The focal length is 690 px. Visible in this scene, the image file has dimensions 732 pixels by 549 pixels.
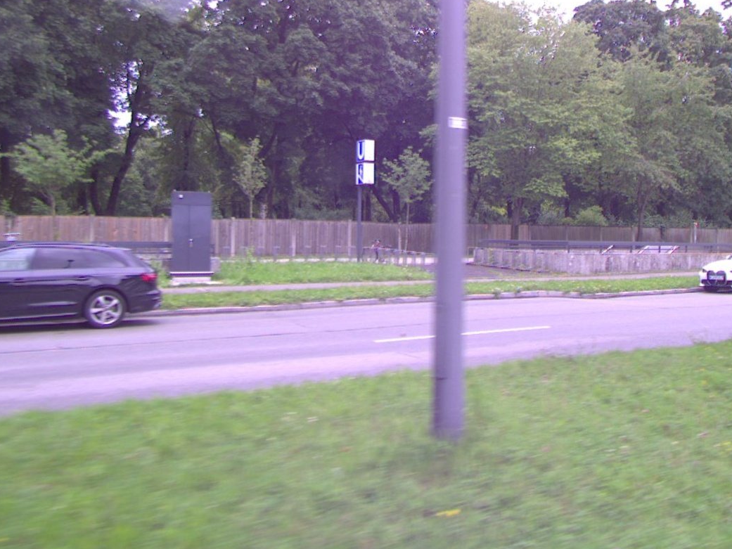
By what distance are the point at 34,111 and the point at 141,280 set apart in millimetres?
23488

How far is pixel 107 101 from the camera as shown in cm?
3598

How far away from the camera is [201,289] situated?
15.9 metres

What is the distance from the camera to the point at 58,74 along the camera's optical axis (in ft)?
111

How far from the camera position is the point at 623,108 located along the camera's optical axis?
122 ft

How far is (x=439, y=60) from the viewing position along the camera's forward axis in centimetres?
405

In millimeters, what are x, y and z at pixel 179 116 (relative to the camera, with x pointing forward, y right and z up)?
(52574, -13926, 11461)

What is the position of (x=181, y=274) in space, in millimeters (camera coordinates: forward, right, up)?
(18643, -4800, 27)

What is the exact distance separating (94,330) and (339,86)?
24.9 metres

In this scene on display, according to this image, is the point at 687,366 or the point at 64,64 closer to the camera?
the point at 687,366

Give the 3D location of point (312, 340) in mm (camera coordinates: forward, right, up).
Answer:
(9650, -713, -855)

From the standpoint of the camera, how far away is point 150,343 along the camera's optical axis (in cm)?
963

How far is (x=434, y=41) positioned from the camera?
4025 millimetres

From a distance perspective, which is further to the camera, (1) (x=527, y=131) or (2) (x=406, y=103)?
(2) (x=406, y=103)

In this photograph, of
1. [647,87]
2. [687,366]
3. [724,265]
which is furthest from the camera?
[647,87]

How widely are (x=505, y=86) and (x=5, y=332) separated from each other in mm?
31090

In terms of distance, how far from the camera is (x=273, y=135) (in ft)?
126

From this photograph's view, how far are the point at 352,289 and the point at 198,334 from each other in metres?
6.71

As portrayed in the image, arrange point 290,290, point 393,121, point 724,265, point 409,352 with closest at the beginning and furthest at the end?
point 409,352
point 290,290
point 724,265
point 393,121

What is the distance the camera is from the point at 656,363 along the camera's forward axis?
651 centimetres

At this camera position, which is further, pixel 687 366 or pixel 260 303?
pixel 260 303

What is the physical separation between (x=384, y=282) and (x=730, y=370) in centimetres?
1194

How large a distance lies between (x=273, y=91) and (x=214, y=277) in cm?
1776
